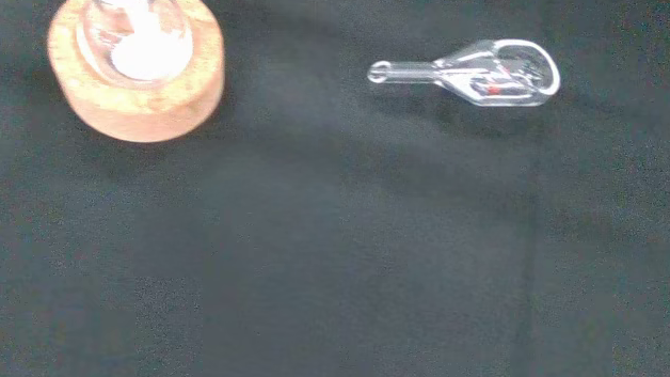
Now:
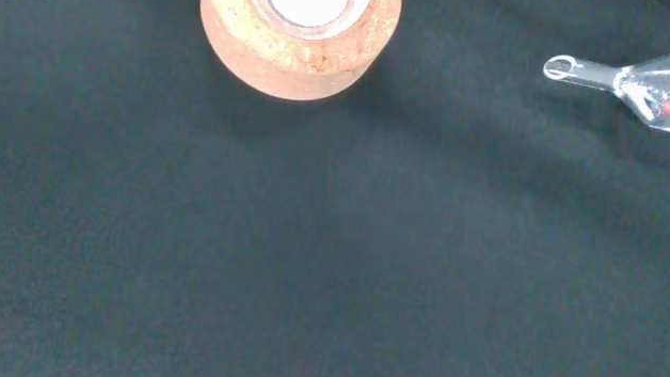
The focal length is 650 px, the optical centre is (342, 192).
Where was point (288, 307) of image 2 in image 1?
[168, 312]
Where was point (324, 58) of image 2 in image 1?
[159, 99]
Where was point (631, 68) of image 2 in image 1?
[444, 60]
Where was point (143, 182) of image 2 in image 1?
[26, 232]
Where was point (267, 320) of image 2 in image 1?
[150, 327]
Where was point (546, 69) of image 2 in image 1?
[370, 76]
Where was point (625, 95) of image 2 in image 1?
[446, 83]
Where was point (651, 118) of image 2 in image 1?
[479, 98]
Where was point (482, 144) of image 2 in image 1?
[329, 147]
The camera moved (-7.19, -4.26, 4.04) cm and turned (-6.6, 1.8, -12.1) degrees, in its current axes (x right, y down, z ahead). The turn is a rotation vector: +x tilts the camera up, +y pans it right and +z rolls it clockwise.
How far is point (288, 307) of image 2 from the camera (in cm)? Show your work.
In image 1: (168, 312)
Lens distortion: small
With the camera's turn undone = (168, 312) rotated by (6.6, -1.8, 12.1) degrees = (135, 196)
Parallax in x = 135 - 288 = -153 px
Pixels from centre = 135 - 342 = -207 px
Depth = (focal length · move right - pixels from centre · move ahead) / parallax = (650 · (-7.19) - (-207) · 4.04) / (-153) = (-4673.5 - (-836.28)) / (-153) = -3837.22 / (-153) = 25.1 cm
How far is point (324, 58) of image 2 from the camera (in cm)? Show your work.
In image 1: (159, 99)
Lens distortion: small
With the camera's turn undone = (159, 99) rotated by (6.6, -1.8, 12.1) degrees = (164, -20)
Parallax in x = 164 - 324 = -160 px
Pixels from centre = 164 - 342 = -178 px
Depth = (focal length · move right - pixels from centre · move ahead) / parallax = (650 · (-7.19) - (-178) · 4.04) / (-160) = (-4673.5 - (-719.12)) / (-160) = -3954.38 / (-160) = 24.7 cm
